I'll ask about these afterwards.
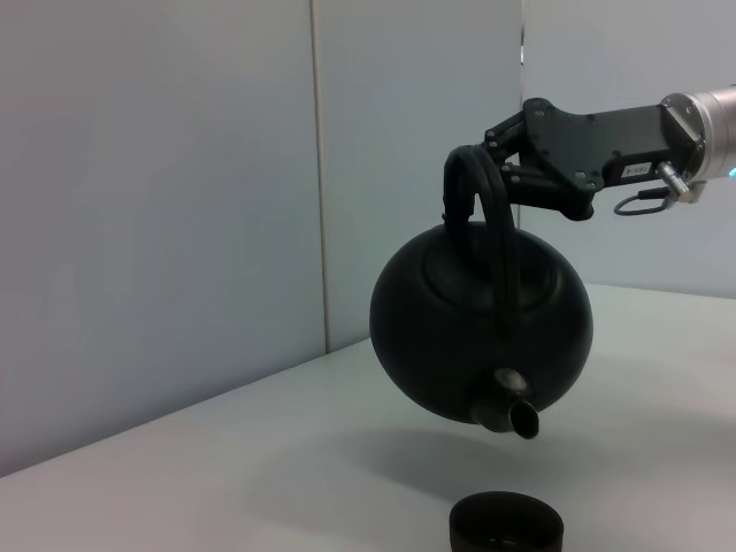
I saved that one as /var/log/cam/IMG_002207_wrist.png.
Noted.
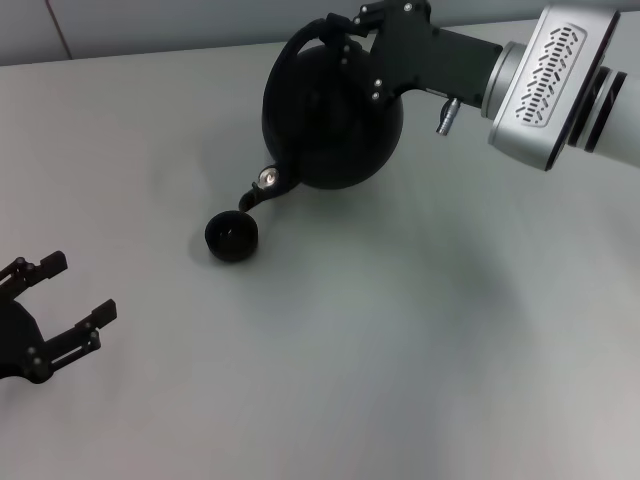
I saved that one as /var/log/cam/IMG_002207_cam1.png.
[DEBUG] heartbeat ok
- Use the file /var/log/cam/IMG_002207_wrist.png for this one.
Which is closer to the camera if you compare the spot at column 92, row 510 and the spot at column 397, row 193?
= spot at column 92, row 510
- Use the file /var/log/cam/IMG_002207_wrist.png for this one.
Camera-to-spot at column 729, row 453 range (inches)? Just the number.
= 17.0
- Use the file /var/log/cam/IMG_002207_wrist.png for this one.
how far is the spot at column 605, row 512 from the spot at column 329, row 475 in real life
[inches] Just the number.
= 6.2
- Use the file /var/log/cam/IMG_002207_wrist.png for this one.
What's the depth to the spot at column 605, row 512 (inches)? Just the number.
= 14.7
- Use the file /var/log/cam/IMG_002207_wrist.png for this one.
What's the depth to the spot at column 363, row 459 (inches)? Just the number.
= 17.5
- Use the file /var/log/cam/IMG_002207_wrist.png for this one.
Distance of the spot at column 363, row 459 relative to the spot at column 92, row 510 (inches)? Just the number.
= 6.3
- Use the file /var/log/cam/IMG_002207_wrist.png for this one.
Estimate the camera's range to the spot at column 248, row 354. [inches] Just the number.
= 23.4
